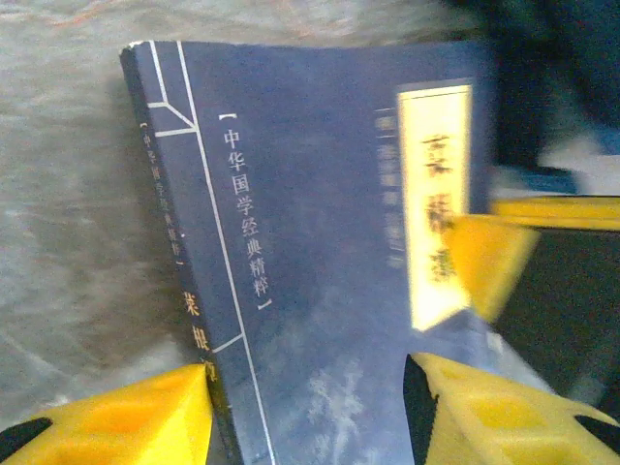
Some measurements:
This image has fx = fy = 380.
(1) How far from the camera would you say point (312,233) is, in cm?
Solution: 10.9cm.
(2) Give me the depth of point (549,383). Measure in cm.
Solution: 11.9cm.
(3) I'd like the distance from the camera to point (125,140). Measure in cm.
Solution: 9.5cm.
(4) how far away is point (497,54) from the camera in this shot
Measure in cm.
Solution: 15.4cm.
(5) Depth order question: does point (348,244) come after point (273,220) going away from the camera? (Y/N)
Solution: Y.
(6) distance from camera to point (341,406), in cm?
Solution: 12.4cm.
